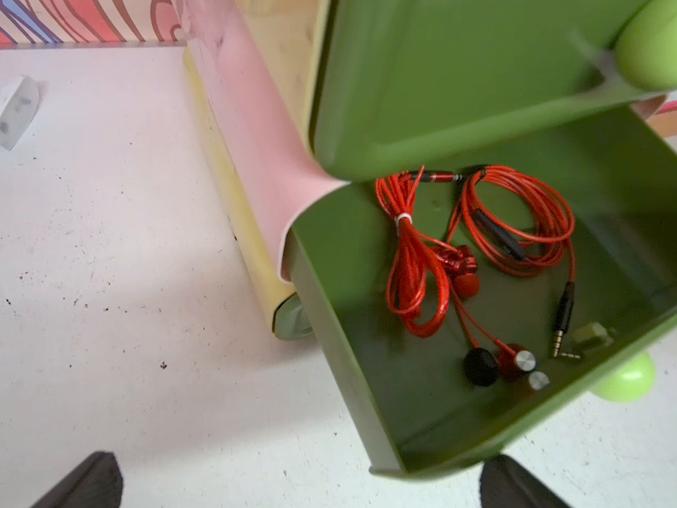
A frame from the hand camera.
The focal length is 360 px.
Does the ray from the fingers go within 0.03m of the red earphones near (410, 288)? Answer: No
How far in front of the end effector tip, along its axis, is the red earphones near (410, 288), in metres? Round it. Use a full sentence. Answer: Looking down the gripper's axis, the fingertips are behind the red earphones near (410, 288) by 0.08m.
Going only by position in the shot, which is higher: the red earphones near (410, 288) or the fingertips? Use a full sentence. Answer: The red earphones near (410, 288) is higher in the shot.
